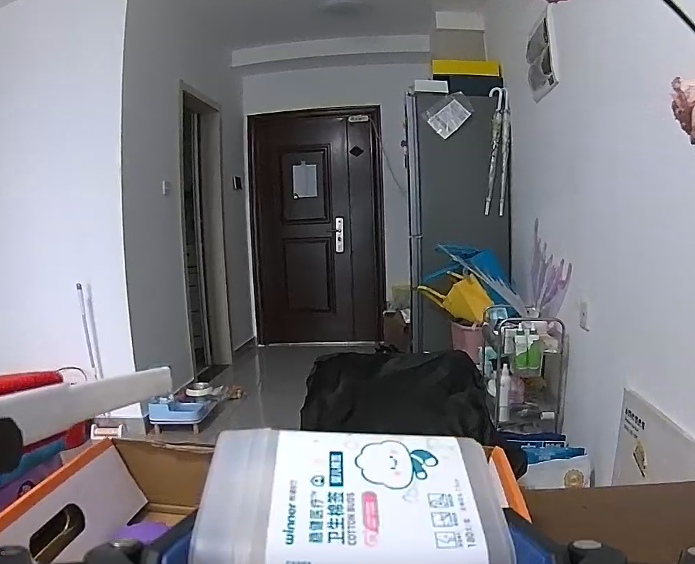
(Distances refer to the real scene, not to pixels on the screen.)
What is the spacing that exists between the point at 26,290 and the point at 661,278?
2911 millimetres

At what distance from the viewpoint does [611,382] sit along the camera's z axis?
53.38 inches

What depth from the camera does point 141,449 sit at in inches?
16.00

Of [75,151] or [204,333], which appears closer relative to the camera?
[75,151]

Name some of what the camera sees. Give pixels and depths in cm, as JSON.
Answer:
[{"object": "open cardboard box", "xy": [98, 489], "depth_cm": 36.4}, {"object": "plastic cotton-bud tub", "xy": [354, 531], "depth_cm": 10.9}, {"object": "table", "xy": [638, 518], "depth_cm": 36.2}]

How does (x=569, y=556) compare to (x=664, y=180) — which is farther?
(x=664, y=180)

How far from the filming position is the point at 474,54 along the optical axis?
334.2 cm

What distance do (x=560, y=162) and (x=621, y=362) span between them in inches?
35.00

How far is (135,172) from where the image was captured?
2664 millimetres

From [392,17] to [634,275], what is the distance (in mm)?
3271

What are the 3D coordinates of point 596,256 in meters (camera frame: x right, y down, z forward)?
(0.769, -0.108, 1.522)

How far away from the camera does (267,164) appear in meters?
4.60

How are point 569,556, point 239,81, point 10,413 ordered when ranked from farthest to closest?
point 239,81
point 10,413
point 569,556

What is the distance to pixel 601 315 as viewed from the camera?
1.47m

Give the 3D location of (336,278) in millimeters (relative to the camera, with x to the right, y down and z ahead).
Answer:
(-96, -35, 4629)

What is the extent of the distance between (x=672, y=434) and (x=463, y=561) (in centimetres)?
110.8

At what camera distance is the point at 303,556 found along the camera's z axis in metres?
0.10

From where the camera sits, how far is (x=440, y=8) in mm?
3324
